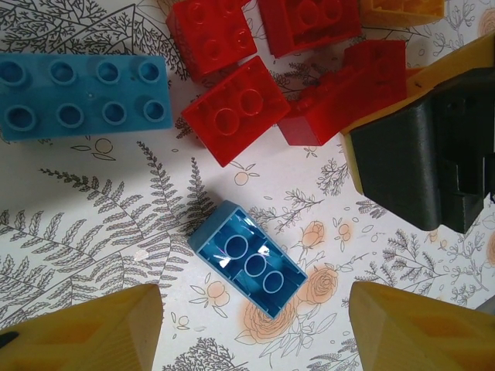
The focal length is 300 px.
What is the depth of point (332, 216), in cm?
20.6
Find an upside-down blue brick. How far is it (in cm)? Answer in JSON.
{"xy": [247, 259], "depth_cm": 15.8}
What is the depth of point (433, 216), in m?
0.13
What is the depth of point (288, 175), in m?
0.19
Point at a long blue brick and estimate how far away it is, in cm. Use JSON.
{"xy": [81, 94], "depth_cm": 11.9}
